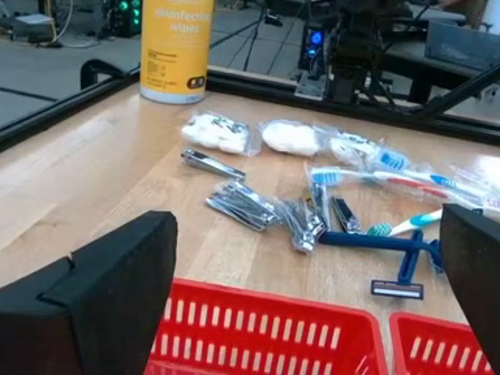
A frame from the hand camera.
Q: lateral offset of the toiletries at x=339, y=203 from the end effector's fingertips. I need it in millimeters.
right by 64 mm

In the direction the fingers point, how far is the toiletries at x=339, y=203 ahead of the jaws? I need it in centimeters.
29.9 cm

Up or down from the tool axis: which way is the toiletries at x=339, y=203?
down

